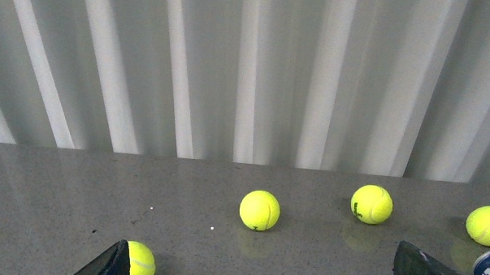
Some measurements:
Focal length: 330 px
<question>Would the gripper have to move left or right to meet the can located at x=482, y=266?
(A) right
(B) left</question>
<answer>(A) right</answer>
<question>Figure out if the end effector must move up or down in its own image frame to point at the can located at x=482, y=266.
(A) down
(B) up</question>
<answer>(A) down</answer>
